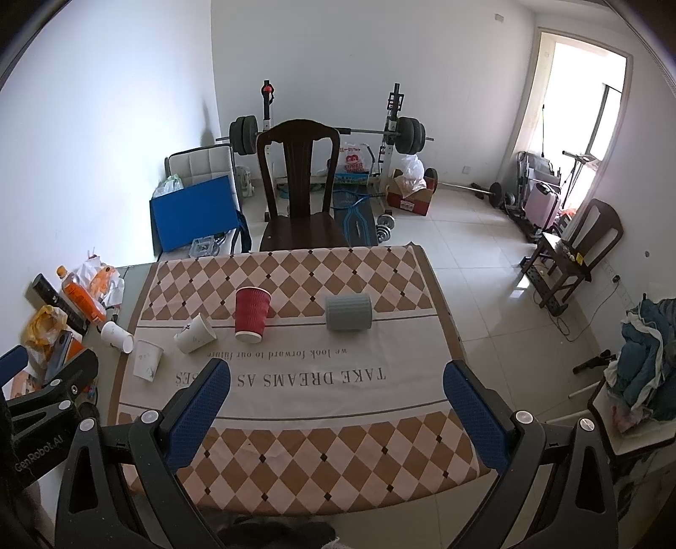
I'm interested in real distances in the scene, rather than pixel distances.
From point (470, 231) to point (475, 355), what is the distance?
1.287m

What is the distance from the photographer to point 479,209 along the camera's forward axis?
7.994 feet

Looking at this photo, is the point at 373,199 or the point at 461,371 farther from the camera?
the point at 373,199

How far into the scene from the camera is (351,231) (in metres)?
1.819

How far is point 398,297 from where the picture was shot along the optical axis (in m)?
0.697

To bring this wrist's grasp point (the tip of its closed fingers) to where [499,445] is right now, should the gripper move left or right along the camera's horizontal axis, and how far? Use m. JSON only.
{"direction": "right", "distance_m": 0.053}

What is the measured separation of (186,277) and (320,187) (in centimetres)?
190.6

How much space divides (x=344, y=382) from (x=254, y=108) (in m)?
2.322

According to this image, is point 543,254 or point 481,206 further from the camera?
point 481,206

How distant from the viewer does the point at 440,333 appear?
2.066 feet

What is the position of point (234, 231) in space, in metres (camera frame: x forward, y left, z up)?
(1.306, 0.547, 0.301)

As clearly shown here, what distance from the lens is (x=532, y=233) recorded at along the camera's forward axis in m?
2.150

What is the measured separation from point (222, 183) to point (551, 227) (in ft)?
10.019

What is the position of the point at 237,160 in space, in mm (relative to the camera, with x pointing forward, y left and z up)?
(2140, 933, 1200)

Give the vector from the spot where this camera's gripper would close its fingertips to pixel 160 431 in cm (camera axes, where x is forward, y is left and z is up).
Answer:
(-6.9, 5.8, -1.0)

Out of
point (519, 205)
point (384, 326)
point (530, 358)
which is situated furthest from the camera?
point (519, 205)

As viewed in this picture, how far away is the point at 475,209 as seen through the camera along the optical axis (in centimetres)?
241.9

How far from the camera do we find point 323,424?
48.1 centimetres

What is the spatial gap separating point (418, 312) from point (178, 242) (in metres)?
1.193

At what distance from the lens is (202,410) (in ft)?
0.275

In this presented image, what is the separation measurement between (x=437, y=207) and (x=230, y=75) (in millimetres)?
2304

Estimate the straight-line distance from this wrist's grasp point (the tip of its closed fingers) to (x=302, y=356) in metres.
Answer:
0.471

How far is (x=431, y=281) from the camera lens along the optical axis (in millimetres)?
741

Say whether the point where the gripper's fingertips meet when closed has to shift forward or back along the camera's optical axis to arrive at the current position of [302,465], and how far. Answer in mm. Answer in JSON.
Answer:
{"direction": "forward", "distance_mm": 293}

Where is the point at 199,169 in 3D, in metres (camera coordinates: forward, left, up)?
(1.211, 0.765, 0.660)

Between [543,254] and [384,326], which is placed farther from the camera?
[543,254]

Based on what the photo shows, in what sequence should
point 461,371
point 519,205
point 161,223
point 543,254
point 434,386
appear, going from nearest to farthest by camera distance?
point 461,371, point 434,386, point 161,223, point 543,254, point 519,205
